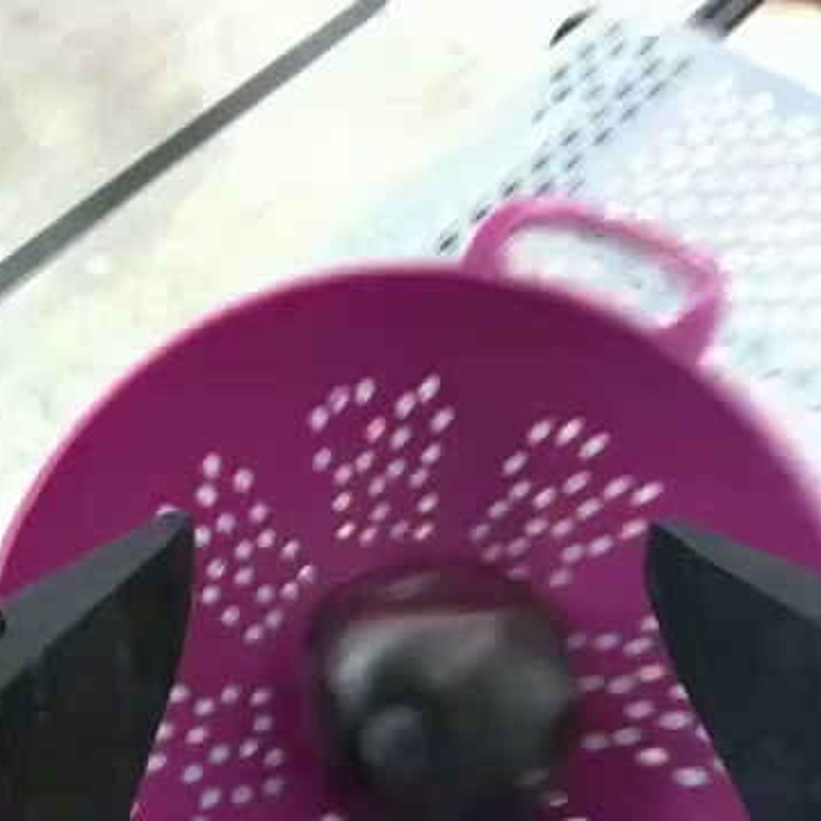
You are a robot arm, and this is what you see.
**Question:** whats the distance gripper tips -> the purple perforated colander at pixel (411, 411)
Reply in plain English.
**Answer:** The distance from the fingertips to the purple perforated colander is 7.7 cm.

